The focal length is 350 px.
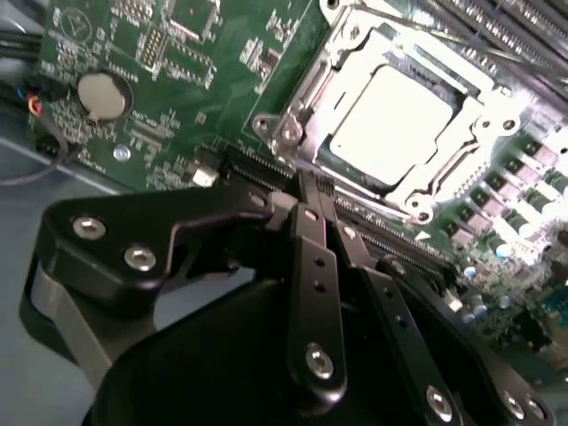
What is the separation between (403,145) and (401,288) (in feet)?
0.235

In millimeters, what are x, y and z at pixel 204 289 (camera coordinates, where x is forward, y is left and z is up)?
(153, 34, -34)

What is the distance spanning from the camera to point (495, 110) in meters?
0.150

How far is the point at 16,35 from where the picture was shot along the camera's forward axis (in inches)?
6.03

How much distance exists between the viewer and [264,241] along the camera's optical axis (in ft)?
0.363

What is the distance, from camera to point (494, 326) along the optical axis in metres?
0.221

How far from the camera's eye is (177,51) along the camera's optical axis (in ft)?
0.473

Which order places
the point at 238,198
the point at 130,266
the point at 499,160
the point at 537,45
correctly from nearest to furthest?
1. the point at 130,266
2. the point at 238,198
3. the point at 537,45
4. the point at 499,160

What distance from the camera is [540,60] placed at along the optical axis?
0.139 m

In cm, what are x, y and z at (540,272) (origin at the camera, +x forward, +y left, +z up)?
(19.7, -14.7, -3.5)

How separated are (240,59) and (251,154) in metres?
0.042

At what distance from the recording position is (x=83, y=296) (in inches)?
2.71

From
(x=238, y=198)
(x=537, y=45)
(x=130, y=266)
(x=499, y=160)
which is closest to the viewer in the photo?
(x=130, y=266)

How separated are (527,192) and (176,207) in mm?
170

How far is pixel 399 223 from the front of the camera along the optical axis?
0.600ft

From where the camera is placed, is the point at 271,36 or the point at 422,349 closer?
the point at 422,349

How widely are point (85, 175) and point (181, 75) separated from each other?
0.070m

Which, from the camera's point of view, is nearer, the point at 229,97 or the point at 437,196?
the point at 229,97

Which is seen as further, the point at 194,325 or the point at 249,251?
the point at 249,251

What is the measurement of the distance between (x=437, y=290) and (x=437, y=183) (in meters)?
0.064

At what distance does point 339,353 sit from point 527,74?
0.144 meters

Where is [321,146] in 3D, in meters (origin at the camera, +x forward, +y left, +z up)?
(0.158, -0.017, 0.029)

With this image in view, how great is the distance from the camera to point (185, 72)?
149 millimetres
